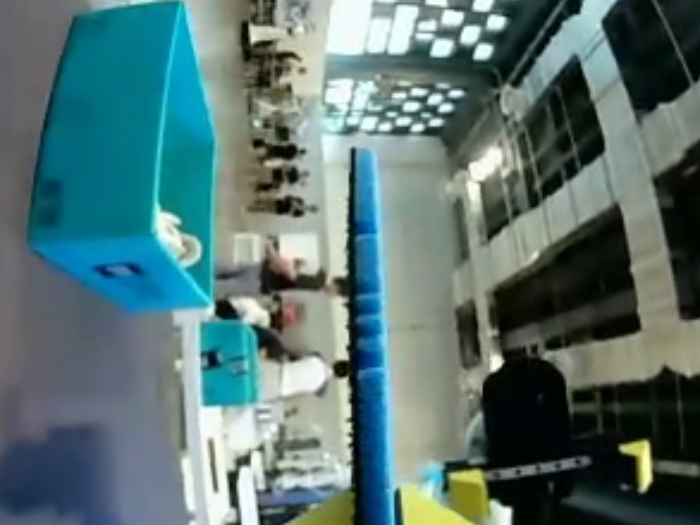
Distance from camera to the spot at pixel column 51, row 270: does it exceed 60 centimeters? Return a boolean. False
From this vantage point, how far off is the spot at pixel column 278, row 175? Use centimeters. Approx. 705.6 centimeters
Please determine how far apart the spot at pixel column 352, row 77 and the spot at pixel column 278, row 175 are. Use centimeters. Approx. 180.8 centimeters
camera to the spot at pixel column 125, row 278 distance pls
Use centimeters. Approx. 55.7 centimeters
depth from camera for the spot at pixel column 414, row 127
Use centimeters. Approx. 758.2 centimeters
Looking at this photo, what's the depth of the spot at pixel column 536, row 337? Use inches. Approx. 252.3 inches
